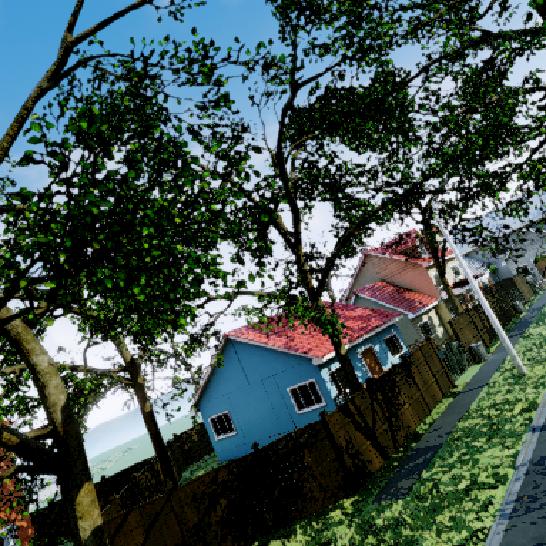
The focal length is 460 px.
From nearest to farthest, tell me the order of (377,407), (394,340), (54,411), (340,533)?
1. (54,411)
2. (340,533)
3. (377,407)
4. (394,340)

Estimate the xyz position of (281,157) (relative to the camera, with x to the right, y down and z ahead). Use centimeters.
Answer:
(30, -436, 1680)

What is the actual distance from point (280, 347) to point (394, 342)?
945 centimetres

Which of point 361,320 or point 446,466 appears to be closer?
point 446,466

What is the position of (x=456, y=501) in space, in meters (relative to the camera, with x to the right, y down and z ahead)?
(4.47, 5.53, 11.75)

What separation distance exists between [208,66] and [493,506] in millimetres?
11410

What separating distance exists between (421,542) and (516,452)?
177 inches

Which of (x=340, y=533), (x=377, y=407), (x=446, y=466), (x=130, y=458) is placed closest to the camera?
(x=340, y=533)

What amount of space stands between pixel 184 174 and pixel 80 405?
17.1 metres

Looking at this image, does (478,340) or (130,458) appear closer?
(478,340)

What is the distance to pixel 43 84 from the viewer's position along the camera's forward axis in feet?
25.8

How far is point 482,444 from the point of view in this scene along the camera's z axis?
14647 millimetres

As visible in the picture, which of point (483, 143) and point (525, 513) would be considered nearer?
point (525, 513)

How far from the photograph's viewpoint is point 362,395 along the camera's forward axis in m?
17.1

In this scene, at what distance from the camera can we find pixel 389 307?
3478 cm

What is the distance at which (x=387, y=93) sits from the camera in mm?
13068

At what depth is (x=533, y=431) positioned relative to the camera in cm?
1416

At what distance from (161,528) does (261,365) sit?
12.1m

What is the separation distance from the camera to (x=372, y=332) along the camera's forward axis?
27611 mm

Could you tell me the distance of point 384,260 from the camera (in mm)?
39798

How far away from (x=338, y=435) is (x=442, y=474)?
10.5ft

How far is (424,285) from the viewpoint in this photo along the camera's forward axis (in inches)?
1499

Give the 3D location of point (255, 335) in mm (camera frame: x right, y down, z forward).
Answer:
(-1023, 3487, 26289)
